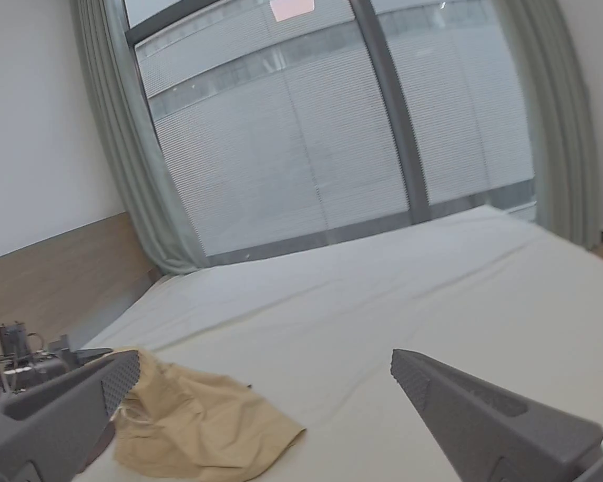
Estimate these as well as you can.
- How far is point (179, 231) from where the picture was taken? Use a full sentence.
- Relative to the camera, point (179, 231) sits at a depth of 1.51 m.
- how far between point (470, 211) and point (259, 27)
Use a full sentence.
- distance from point (470, 211) to point (259, 27) is roughly 1.53 m
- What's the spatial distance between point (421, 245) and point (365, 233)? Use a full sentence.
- The segment joining point (421, 245) and point (365, 233) has a length of 0.49 m.
